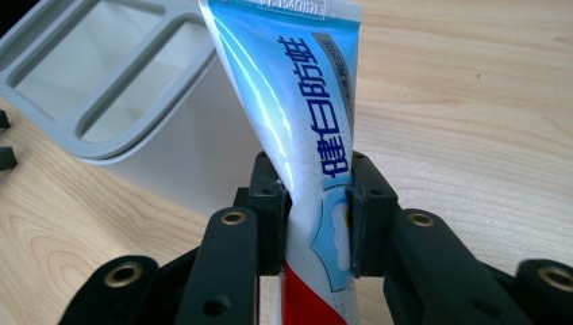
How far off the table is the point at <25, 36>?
approx. 109 mm

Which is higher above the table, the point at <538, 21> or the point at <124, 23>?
the point at <124, 23>

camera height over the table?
approx. 179 mm

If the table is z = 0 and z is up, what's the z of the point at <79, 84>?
approx. 89 mm

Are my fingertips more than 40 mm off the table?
yes

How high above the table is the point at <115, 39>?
approx. 92 mm

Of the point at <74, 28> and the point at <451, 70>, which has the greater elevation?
the point at <74, 28>

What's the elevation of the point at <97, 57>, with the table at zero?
approx. 91 mm

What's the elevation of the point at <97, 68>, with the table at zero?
approx. 87 mm

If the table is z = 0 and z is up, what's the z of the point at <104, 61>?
approx. 88 mm

